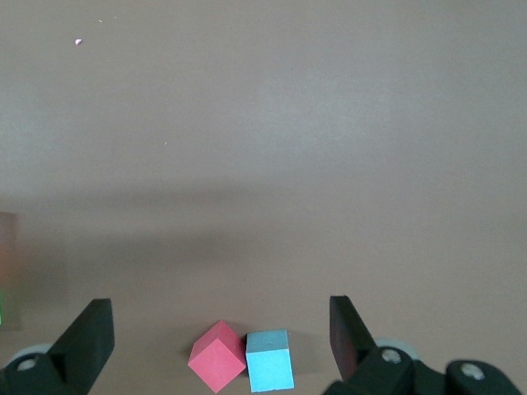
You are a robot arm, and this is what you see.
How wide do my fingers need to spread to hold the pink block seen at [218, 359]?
About 3.0 inches.
